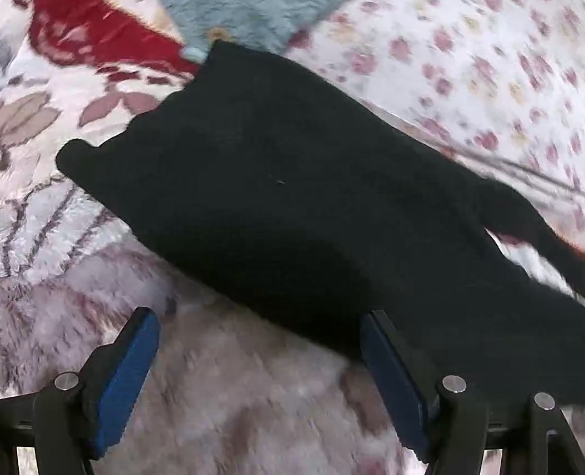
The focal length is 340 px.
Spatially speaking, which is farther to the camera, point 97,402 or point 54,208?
point 54,208

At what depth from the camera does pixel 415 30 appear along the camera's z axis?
1.104 ft

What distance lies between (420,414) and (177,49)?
398mm

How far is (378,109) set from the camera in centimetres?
37.8

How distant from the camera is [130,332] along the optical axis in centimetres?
9.4

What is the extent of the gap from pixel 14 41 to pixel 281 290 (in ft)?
1.19

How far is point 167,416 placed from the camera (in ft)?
0.36

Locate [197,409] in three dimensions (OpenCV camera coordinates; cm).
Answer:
(-3.6, 6.7, 11.7)

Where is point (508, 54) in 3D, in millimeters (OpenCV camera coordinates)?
(296, -240, 342)

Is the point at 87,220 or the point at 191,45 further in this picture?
the point at 191,45

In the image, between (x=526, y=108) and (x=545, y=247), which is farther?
(x=526, y=108)

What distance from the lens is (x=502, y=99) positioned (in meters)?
0.36

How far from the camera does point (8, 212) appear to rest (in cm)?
13.3

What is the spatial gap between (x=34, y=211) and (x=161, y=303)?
0.09 m

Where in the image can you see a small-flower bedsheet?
(512, 35)

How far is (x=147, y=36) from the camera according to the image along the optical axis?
331mm

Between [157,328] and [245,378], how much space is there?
1.69 inches

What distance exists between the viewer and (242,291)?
153 millimetres
